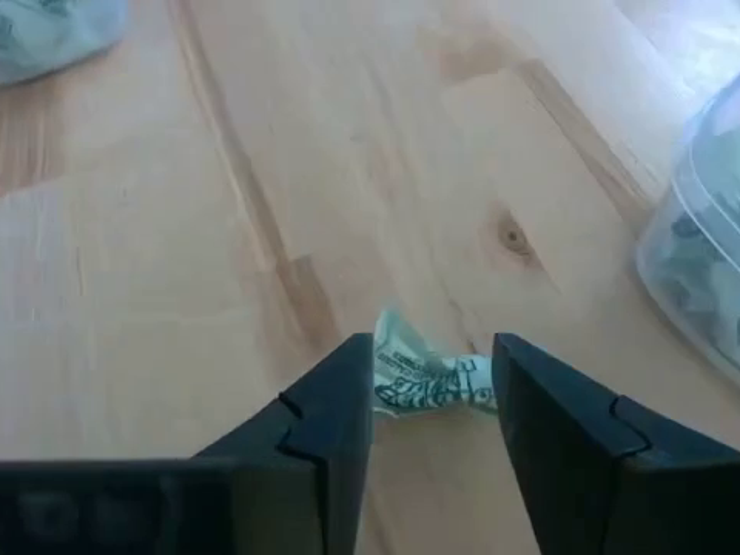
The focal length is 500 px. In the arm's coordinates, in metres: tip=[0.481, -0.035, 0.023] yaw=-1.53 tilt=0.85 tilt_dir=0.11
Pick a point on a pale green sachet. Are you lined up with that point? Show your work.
Pale green sachet: at (427, 383)
Going straight down, the gripper lands at: (442, 388)
Error right in the image: about -0.003 m
Error up in the image: about 0.002 m
Image right, in the arm's axes = (cos(yaw), sin(yaw)) = (cos(-1.53), sin(-1.53)) = (0.041, -0.999)
Image up, in the arm's axes = (-sin(yaw), cos(yaw)) = (0.999, 0.041)
Move = error right * image right + error up * image up = -0.003 * (0.041, -0.999) + 0.002 * (0.999, 0.041) = (0.002, 0.003) m
Goal = tip + move = (0.481, -0.035) + (0.002, 0.003) = (0.483, -0.032) m
Distance to move = sqrt(0.002^2 + 0.003^2) = 0.004 m
Lined up (within 0.02 m)? 0.004 < 0.02, so yes
